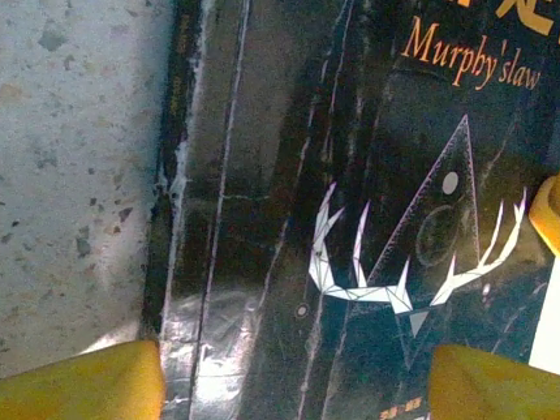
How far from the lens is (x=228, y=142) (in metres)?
0.089

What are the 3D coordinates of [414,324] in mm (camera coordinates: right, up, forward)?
(36, -30, 136)

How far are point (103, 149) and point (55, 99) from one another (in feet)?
0.039

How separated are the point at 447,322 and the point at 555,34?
8.6 cm

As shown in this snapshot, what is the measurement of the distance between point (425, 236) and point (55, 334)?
0.086 m

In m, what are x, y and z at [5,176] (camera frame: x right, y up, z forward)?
(-0.045, 0.005, 0.083)

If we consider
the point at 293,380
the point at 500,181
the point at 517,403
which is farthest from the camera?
the point at 500,181

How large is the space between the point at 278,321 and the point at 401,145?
4.7 cm

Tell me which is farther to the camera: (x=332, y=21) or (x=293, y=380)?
(x=293, y=380)

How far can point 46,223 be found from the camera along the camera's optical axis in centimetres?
8.9

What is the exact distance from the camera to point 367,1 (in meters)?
0.095

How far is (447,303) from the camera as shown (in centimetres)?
14.3

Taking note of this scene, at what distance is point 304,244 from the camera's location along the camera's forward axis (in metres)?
0.104

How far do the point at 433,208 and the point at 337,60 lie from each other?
5.0cm

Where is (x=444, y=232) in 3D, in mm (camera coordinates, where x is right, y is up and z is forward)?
(43, -6, 133)

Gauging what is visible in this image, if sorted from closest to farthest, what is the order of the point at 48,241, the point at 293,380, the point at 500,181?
1. the point at 48,241
2. the point at 293,380
3. the point at 500,181

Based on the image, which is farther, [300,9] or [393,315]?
[393,315]

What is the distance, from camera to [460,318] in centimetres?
15.0

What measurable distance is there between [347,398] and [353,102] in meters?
0.074

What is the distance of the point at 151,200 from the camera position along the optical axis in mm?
99

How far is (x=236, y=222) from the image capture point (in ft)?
0.309

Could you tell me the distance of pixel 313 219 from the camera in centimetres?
10.4
